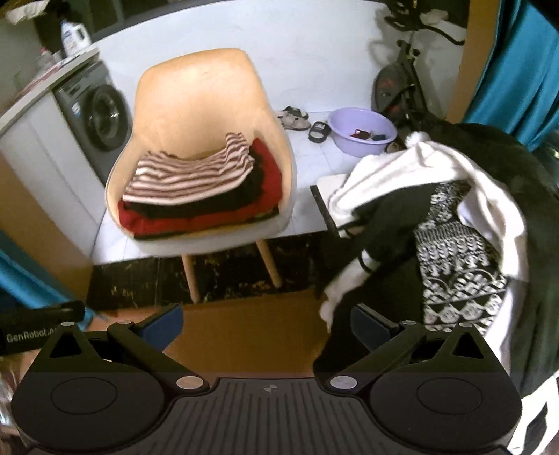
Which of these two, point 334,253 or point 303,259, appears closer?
point 334,253

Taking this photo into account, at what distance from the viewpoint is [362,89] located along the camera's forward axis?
1.672 m

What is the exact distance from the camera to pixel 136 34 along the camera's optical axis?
3.845 ft

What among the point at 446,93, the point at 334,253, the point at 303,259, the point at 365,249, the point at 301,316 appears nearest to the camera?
the point at 365,249

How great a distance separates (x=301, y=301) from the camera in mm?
1016

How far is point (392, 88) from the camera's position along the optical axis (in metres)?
1.336

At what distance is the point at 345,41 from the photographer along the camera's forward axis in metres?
1.366

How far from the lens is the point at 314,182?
1.370 metres

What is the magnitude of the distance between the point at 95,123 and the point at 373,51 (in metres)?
1.917

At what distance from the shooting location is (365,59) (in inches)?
58.04

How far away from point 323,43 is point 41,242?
199.0 cm

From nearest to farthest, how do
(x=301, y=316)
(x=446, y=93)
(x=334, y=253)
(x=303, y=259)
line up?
(x=334, y=253) < (x=301, y=316) < (x=303, y=259) < (x=446, y=93)

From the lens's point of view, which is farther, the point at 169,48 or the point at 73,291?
the point at 169,48

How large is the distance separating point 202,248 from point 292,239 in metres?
0.551

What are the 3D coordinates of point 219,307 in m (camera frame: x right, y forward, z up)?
(-0.184, 1.030, -0.245)

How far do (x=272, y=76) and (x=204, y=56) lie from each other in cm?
109.4

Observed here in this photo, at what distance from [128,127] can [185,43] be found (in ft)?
2.334

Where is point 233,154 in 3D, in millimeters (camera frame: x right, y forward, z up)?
(-88, 688, 245)

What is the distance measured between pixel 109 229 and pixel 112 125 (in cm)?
71.8

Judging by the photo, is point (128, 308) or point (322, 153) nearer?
point (128, 308)

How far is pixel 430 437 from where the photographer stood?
1.33 inches

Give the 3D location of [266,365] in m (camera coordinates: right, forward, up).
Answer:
(0.002, 0.896, -0.434)

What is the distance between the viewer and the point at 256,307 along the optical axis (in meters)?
1.017
